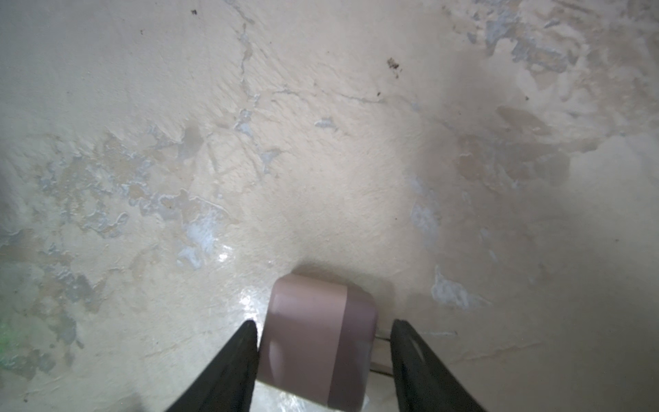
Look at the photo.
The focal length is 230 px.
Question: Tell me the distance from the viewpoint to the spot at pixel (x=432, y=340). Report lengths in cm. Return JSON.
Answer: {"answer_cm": 11.5}

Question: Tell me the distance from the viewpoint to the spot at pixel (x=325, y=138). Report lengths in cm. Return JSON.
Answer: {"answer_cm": 13.4}

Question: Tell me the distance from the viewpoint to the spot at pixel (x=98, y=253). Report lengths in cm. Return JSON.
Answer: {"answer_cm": 13.2}

